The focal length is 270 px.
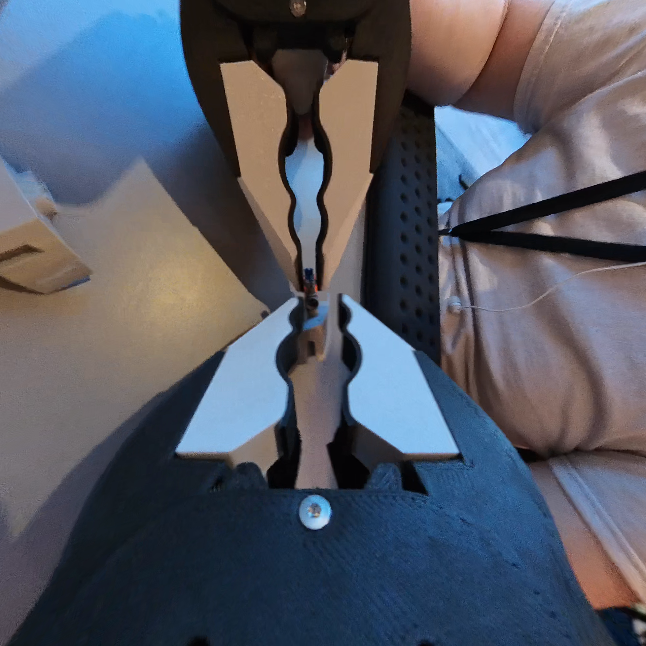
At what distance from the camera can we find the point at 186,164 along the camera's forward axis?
0.499ft

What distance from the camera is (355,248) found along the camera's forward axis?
23.4 cm

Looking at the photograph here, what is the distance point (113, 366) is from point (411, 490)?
0.126 m

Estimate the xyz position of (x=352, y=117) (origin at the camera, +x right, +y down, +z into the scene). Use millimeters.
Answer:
(13, -90, 119)

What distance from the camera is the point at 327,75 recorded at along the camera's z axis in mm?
146

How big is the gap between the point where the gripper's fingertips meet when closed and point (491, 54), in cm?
35.3

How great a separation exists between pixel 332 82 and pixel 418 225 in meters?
0.178

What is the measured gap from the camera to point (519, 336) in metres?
0.260

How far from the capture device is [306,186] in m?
0.208

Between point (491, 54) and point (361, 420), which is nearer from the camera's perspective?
point (361, 420)

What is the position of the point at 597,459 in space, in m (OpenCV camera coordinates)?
(0.234, 0.116, 0.231)

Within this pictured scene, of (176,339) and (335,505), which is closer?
(335,505)

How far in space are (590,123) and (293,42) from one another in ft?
0.978

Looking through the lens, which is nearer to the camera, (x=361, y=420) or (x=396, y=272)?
(x=361, y=420)

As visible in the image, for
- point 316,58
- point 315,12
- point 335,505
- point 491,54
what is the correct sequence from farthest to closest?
point 491,54 → point 316,58 → point 315,12 → point 335,505

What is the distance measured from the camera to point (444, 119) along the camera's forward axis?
2263 millimetres

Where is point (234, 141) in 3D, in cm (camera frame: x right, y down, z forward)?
(-3.9, -7.9, 11.8)

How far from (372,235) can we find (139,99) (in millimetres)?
172

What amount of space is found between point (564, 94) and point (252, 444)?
0.418 m

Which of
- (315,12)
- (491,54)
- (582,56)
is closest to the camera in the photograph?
(315,12)

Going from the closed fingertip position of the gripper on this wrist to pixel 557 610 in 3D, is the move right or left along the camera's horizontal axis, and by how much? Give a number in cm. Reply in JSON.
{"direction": "right", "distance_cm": 3.7}

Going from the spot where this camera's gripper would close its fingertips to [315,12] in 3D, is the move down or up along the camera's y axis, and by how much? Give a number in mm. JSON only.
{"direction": "up", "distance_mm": 102}

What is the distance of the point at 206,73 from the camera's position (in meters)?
0.109

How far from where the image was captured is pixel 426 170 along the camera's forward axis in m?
0.296

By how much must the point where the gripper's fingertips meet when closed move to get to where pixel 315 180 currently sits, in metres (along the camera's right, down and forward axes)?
(-0.005, -0.099, 0.063)

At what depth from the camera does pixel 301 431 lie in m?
0.172

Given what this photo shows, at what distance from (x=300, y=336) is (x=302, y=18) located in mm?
130
